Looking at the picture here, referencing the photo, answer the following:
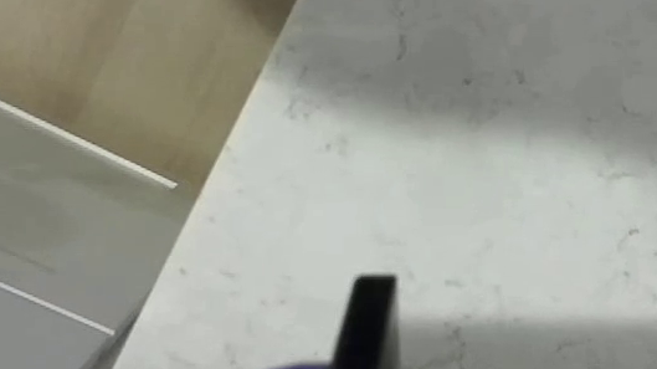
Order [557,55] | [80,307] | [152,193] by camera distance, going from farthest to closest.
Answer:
1. [152,193]
2. [80,307]
3. [557,55]

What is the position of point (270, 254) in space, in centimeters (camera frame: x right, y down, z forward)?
(-2.0, 2.5, 32.9)

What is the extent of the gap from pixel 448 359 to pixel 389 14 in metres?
0.127

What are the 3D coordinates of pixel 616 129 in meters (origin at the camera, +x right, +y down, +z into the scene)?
(0.105, -0.020, 0.322)

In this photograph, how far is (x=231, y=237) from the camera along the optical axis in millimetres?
328

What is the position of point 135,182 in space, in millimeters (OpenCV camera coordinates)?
(-212, -2, 1073)

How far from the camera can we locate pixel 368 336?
0.133 metres

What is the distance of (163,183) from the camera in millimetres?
1149

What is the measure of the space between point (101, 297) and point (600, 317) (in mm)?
399

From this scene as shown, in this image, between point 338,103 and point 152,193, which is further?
point 152,193

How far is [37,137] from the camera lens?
1074 millimetres

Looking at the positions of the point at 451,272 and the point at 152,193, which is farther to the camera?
the point at 152,193

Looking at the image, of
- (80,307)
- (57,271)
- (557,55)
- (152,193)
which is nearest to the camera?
(557,55)

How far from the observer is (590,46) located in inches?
12.54

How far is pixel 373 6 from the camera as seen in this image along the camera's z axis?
31.8cm

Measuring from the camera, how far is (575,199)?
1.067 feet

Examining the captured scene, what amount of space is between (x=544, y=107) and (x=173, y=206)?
2.452 ft

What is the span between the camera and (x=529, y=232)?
0.327m

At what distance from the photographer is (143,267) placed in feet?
2.475

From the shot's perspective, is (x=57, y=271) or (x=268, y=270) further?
(x=57, y=271)

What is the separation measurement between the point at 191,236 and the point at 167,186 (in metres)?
0.807

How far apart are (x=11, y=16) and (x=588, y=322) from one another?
3.599 feet

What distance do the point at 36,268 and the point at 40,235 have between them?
8.1 centimetres
